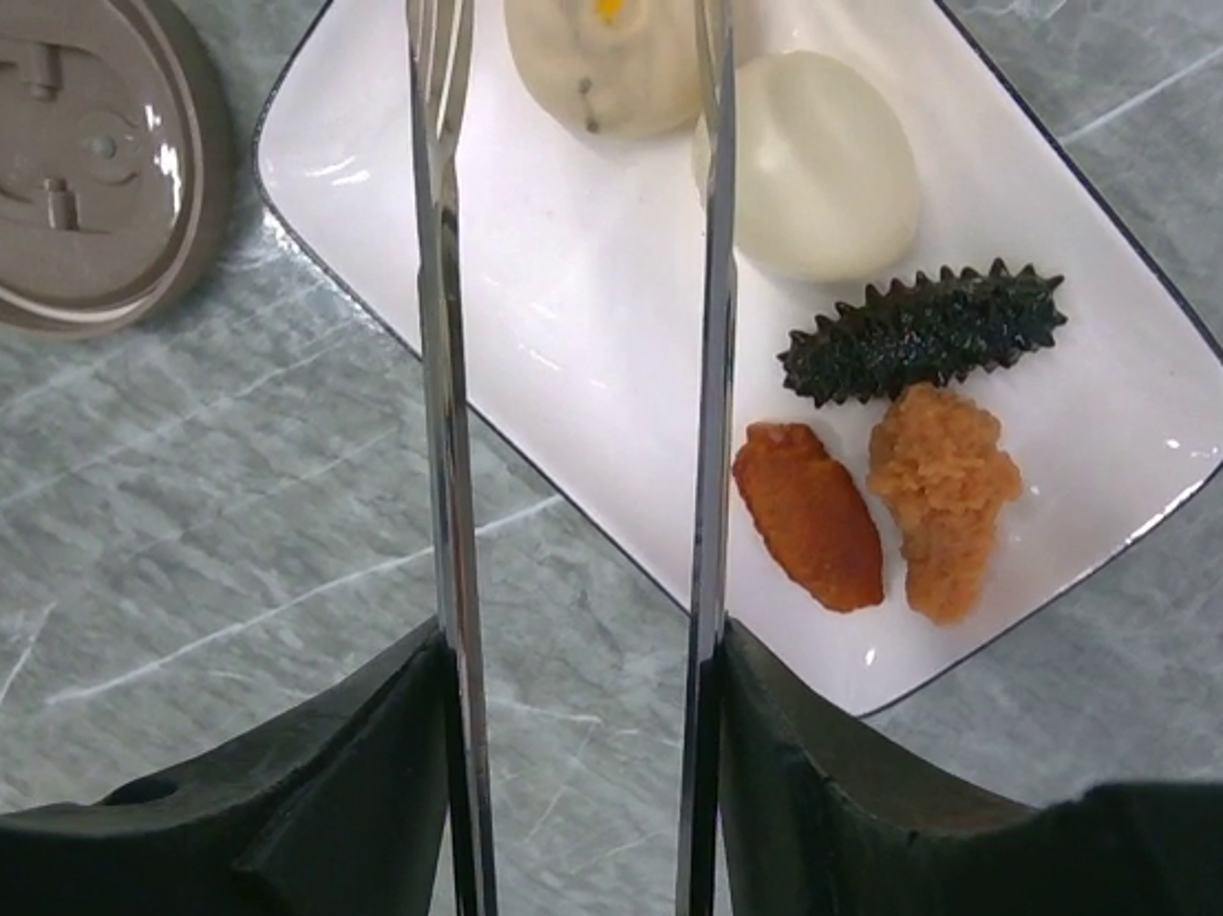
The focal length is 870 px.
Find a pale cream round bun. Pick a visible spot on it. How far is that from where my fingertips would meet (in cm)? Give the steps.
Where the fingertips would meet: at (583, 633), depth: about 14.9 cm
Pale cream round bun: at (826, 166), depth: about 19.9 cm
Ahead = object depth - fingertip depth = 19.9 - 14.9 = 5.0 cm
Right of the fingertips: about 5.4 cm
Down from the fingertips: about -10.1 cm
Straight-line distance = sqrt(ahead^2 + right^2 + down^2) = sqrt(5.0^2 + 5.4^2 + (-10.1)^2) = 12.5 cm
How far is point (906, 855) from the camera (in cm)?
4.6
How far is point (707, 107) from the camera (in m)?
0.220
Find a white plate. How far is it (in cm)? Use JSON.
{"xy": [581, 232], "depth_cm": 24.8}
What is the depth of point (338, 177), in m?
0.238
